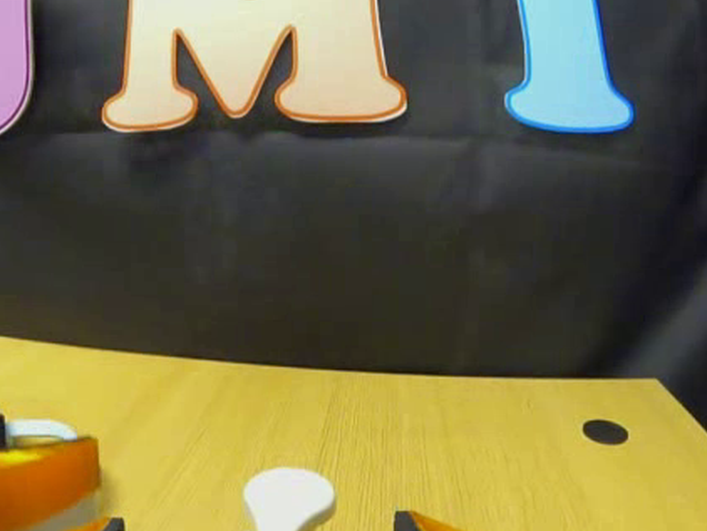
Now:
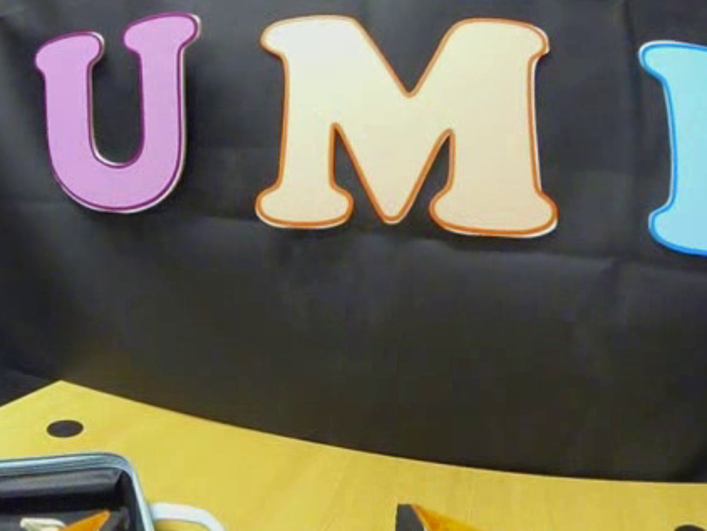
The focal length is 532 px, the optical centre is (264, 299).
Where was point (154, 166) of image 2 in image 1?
[5, 91]
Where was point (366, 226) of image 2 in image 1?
[212, 124]
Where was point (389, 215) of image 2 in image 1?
[234, 109]
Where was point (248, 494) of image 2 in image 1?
[118, 414]
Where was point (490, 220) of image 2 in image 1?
[336, 106]
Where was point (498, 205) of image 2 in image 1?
[344, 91]
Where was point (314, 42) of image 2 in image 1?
out of view
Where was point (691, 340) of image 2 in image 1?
[569, 222]
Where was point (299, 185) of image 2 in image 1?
[143, 90]
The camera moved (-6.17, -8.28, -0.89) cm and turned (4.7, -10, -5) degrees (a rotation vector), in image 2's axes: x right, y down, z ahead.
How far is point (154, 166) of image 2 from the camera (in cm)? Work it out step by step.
Same point in image 1: (5, 91)
Lens distortion: too large to triangulate
Depth by eye ~ 69.9 cm
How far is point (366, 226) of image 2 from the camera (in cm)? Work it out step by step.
Same point in image 1: (212, 124)
Lens distortion: too large to triangulate
Depth by eye ~ 62.9 cm
